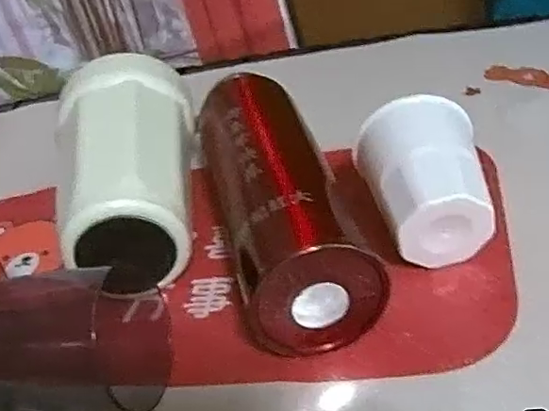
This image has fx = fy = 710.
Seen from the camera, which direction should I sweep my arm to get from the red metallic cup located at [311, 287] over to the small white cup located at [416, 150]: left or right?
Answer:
Right.
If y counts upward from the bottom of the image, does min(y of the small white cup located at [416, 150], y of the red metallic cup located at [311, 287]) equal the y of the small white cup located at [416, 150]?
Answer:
No.
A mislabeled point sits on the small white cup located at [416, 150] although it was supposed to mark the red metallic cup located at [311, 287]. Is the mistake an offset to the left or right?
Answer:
Right.
